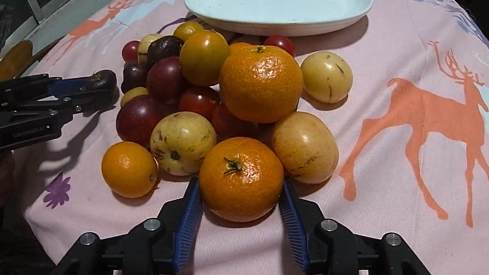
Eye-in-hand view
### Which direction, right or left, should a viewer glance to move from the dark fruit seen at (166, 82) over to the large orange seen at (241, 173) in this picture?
Right

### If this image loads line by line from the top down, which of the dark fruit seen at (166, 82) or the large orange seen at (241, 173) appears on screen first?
The dark fruit

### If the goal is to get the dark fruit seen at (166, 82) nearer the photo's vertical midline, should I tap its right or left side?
Left

